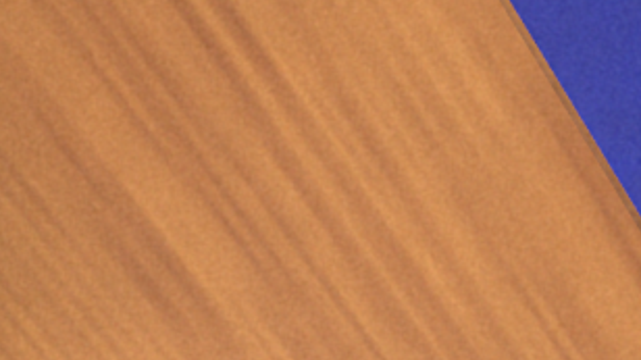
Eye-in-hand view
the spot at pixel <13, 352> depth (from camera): 13.8 centimetres.
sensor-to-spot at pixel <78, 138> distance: 12.9 centimetres.
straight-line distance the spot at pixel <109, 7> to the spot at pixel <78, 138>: 2.3 centimetres.
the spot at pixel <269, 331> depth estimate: 13.7 centimetres.
